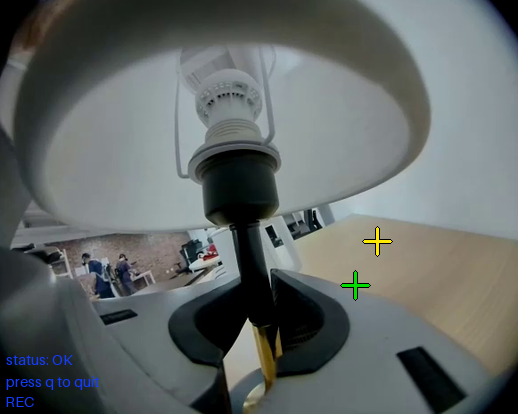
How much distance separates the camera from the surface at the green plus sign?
301 millimeters

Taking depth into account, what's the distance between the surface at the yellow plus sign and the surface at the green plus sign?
263 millimeters

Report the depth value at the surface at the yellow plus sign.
434 millimeters

